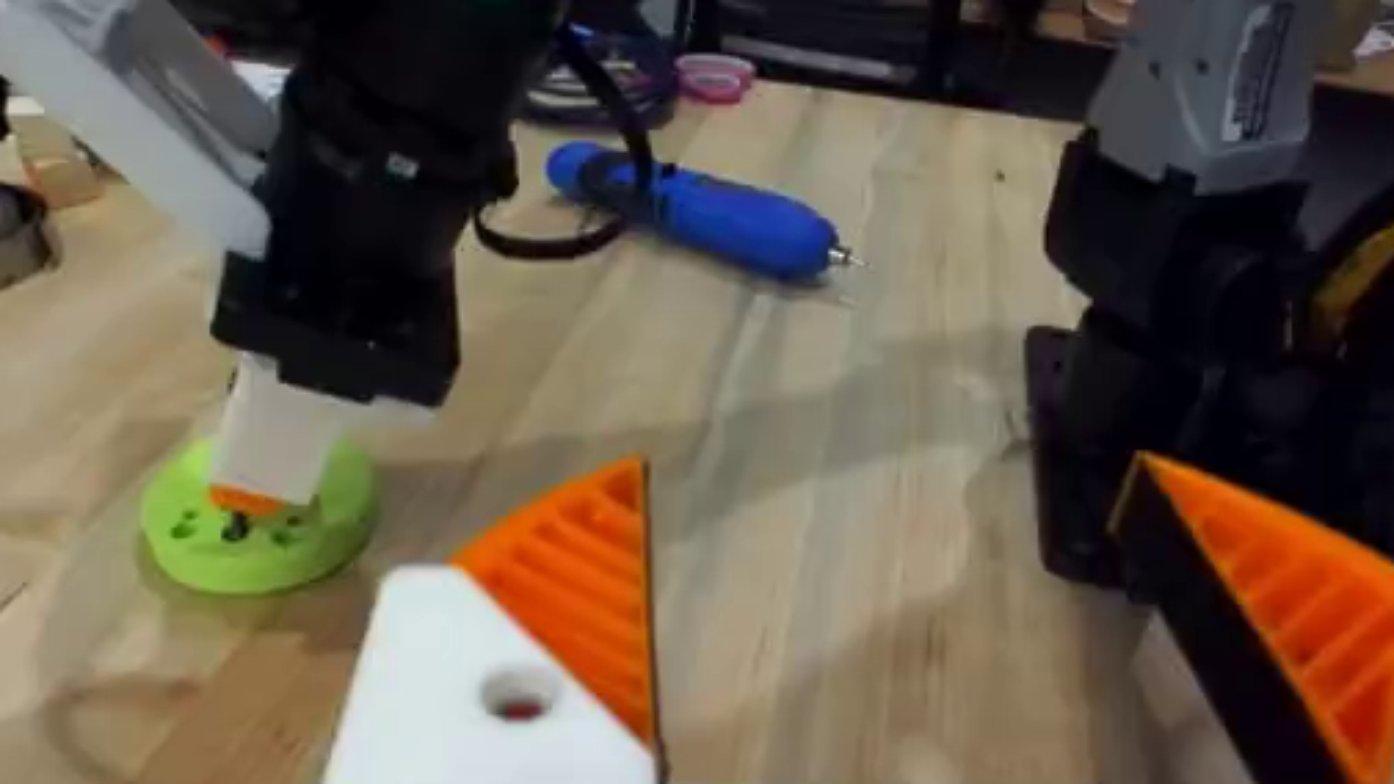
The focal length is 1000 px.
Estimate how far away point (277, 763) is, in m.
0.325
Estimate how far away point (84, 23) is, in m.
0.238
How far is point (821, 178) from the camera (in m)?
0.741
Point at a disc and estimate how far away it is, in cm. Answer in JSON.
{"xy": [252, 534], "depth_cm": 37.8}
